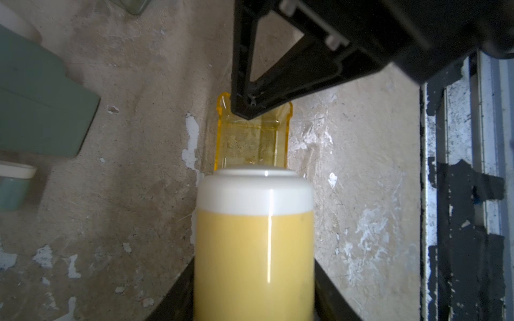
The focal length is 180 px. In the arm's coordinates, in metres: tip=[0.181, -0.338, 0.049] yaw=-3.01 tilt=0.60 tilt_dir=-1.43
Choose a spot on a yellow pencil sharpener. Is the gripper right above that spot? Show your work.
Yellow pencil sharpener: pixel (254, 236)
Going straight down, the gripper lands at: (255, 236)
Error right in the image ≈ 0.000 m
Error up in the image ≈ 0.019 m
Image right, in the arm's axes = (cos(yaw), sin(yaw)) = (cos(-3.01), sin(-3.01)) = (-0.991, -0.131)
Image up, in the arm's axes = (-sin(yaw), cos(yaw)) = (0.131, -0.991)
Move = error right · image right + error up · image up = 0.000 · (-0.991, -0.131) + 0.019 · (0.131, -0.991) = (0.002, -0.019) m
Target = tip + move = (0.181, -0.338) + (0.002, -0.019) = (0.183, -0.357) m
Distance to move = √(0.002² + (-0.019)²) = 0.019 m
Lined up (within 0.02 m)? 0.019 < 0.02, so yes
